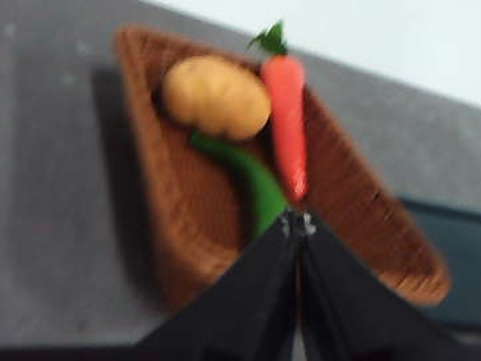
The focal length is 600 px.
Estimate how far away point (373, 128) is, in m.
0.752
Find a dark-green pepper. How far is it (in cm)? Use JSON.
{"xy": [249, 177], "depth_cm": 44.4}
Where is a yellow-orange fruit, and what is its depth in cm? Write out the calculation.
Pixel: (213, 95)
Endpoints: (164, 75), (268, 118)
Size in pixels = √((268 - 164)² + (118 - 75)²) = 113 px
True size ≈ 9.3 cm
Distance = focal length × true size / size in pixels = 600 × 9.3 / 113 = 49.4 cm
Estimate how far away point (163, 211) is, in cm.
31.4
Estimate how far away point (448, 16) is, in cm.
95.8
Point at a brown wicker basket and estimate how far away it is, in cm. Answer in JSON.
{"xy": [356, 201], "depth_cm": 45.8}
